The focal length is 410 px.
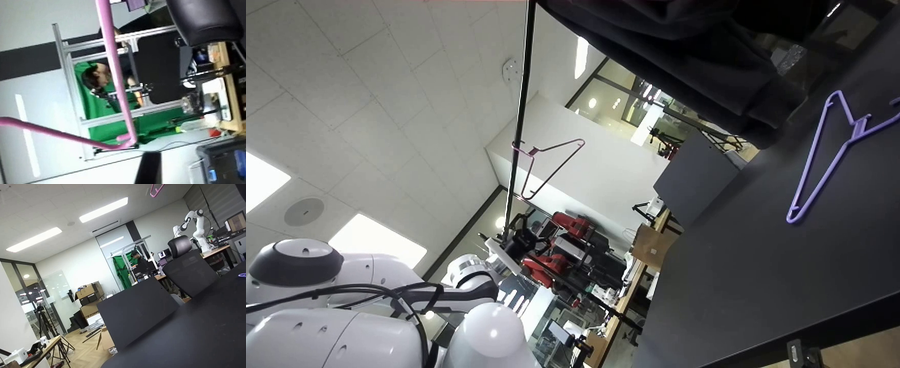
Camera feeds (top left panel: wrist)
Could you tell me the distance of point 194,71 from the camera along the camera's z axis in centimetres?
218.3

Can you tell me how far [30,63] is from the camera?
4701 mm

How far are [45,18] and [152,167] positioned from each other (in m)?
4.662

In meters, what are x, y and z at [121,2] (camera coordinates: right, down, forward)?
(-0.001, -0.985, 4.663)

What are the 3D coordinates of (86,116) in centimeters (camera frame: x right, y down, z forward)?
(-31.7, 22.9, 382.7)

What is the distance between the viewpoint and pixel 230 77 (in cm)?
189.2

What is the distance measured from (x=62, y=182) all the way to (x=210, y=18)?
4.085 metres

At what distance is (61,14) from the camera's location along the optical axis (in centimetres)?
465.3

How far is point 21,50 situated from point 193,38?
13.022ft

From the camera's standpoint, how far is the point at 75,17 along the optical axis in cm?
465.4

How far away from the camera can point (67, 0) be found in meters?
4.641

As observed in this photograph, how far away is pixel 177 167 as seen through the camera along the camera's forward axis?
4601mm

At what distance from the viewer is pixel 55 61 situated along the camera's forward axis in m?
4.677

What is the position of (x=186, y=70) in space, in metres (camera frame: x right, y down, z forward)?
(0.377, -0.128, 2.417)

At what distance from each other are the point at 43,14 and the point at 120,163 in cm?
182.7

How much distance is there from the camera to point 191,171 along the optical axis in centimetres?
452.8
